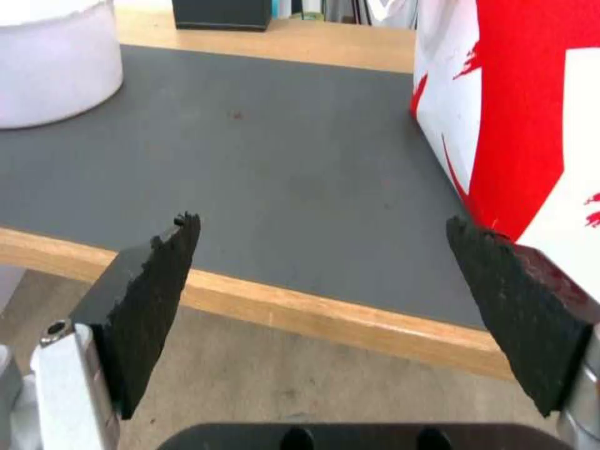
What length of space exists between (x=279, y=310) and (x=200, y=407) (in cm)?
87.7

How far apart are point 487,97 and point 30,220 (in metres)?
0.384

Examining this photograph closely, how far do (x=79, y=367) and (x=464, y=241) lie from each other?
0.402 feet

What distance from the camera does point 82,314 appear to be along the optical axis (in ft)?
0.243

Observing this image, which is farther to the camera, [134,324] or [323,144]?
[323,144]

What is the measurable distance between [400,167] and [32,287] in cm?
149.2

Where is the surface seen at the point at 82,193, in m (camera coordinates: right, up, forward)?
(-0.212, 0.023, 0.298)

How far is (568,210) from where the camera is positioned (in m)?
0.179

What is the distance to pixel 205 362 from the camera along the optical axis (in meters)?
1.049

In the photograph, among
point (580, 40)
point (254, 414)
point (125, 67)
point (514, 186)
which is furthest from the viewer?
point (254, 414)

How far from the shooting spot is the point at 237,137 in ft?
1.207

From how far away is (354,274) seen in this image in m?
0.239

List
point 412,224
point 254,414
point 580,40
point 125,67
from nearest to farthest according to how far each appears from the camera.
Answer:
point 580,40 → point 412,224 → point 125,67 → point 254,414

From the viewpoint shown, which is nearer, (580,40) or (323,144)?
(580,40)

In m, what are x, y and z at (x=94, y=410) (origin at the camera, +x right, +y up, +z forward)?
(-0.040, -0.028, 0.060)

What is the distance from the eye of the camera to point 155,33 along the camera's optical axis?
65.0 cm

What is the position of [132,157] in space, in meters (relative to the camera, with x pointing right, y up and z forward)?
(-0.185, 0.056, 0.340)

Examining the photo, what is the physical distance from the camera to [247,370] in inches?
40.95

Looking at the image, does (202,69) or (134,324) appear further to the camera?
(202,69)

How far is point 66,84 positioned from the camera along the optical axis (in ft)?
1.196

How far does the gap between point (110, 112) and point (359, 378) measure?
0.940m

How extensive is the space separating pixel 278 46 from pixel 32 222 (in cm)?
46.3

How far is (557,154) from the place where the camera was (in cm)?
17.7
